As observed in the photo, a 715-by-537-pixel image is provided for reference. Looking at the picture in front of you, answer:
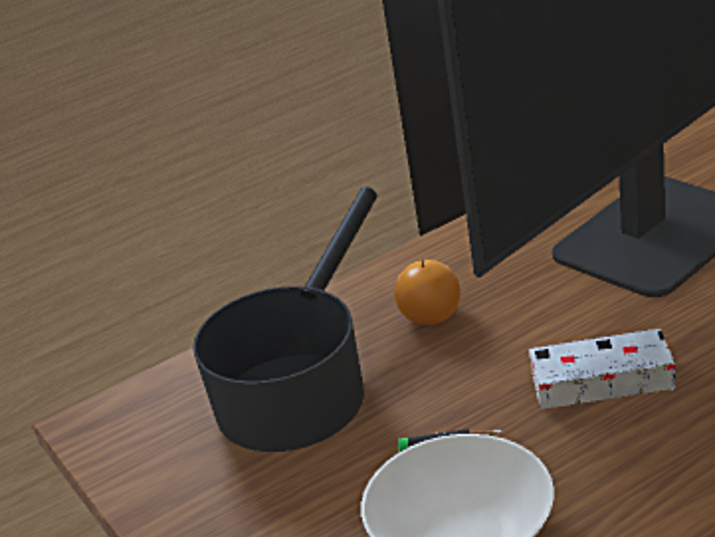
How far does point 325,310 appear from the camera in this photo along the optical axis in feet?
4.872

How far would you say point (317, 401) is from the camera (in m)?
1.383

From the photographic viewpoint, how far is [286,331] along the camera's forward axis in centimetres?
152.3

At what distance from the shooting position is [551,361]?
1.405 metres

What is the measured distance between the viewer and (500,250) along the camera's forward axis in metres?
1.411

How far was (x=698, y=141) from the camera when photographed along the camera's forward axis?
1799 millimetres

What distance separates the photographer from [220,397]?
1.394 m

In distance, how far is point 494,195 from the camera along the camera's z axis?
4.512 ft

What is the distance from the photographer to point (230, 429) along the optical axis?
1418mm

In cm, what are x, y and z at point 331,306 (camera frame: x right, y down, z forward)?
(-2.8, 4.1, 147.3)

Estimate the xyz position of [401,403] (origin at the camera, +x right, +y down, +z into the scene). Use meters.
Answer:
(0.047, 0.144, 1.442)
